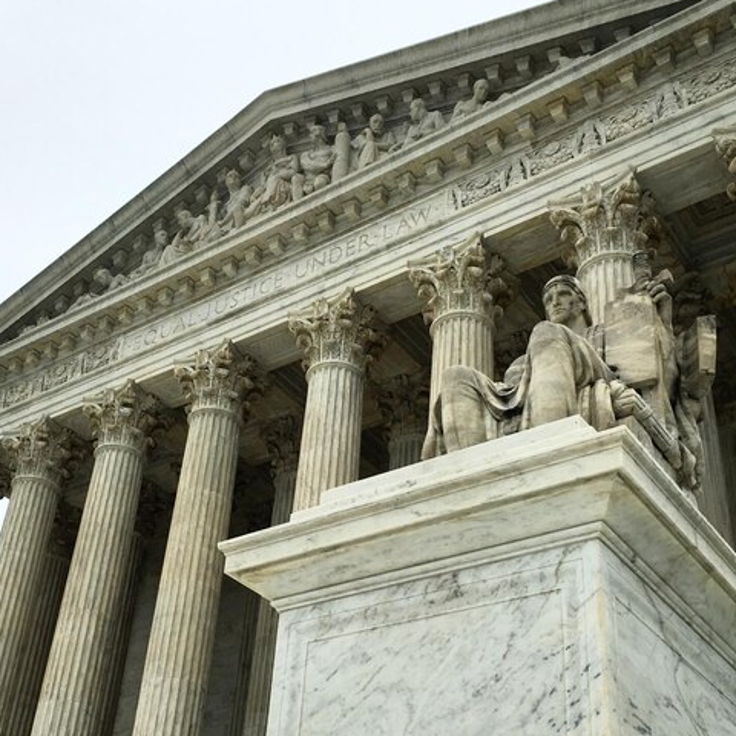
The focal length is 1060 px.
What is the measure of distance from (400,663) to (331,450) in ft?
41.8

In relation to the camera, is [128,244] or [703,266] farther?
[128,244]

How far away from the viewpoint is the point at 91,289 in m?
24.9

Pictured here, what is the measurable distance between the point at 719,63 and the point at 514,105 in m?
3.30

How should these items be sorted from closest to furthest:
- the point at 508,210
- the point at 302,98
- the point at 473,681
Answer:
the point at 473,681 < the point at 508,210 < the point at 302,98

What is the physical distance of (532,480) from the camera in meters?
4.73

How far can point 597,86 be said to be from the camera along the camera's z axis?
17226mm

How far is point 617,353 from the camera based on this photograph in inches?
287

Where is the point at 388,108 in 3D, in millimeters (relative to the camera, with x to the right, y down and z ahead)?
(409, -5155, 21235)

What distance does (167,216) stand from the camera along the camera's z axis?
2433 centimetres

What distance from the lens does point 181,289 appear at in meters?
22.2

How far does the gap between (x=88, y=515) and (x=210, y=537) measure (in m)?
3.23

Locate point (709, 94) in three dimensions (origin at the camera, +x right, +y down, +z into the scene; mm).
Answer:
(5082, -4077, 16029)

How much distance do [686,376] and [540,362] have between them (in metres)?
2.39

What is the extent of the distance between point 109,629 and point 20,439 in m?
5.75

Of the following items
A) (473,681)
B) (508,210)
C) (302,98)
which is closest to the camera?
(473,681)

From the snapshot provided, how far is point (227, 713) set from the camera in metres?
24.0

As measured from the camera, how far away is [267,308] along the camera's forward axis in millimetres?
20341

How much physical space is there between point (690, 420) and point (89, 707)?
1453 cm

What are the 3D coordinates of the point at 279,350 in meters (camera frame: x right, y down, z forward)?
(-1.72, -0.34, 20.78)

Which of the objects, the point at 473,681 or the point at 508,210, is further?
the point at 508,210

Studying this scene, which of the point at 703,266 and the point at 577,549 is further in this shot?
the point at 703,266

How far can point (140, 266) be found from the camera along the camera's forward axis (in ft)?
79.0
